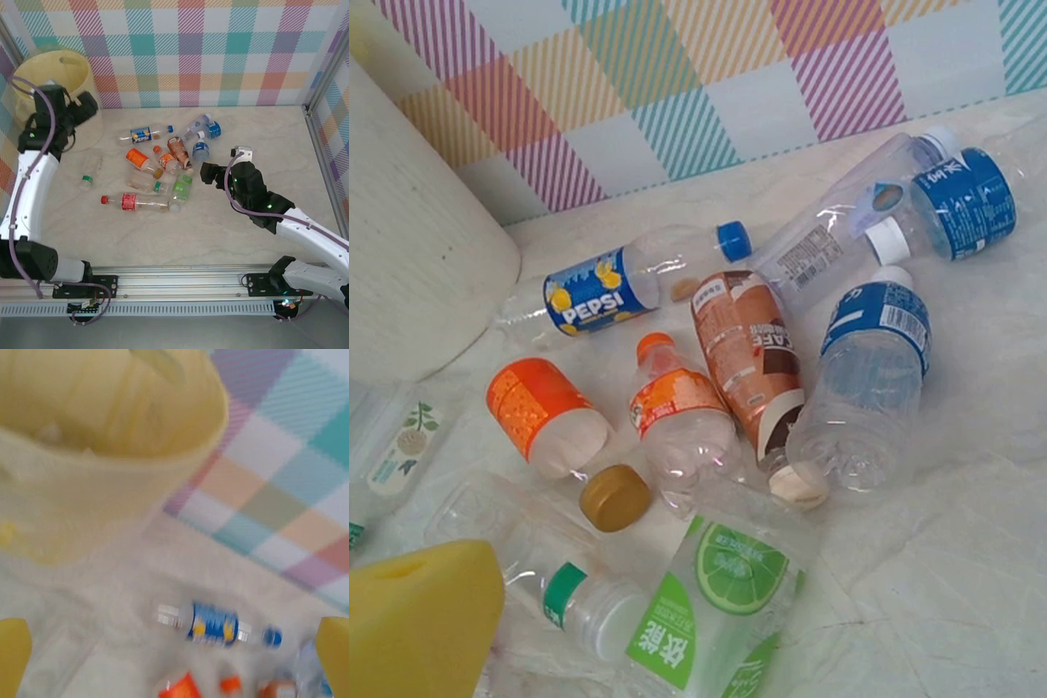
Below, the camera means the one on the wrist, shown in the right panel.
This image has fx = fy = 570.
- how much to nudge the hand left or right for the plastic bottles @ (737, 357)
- 2.5 centimeters to the left
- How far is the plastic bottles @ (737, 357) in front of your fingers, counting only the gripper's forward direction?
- roughly 24.6 centimeters
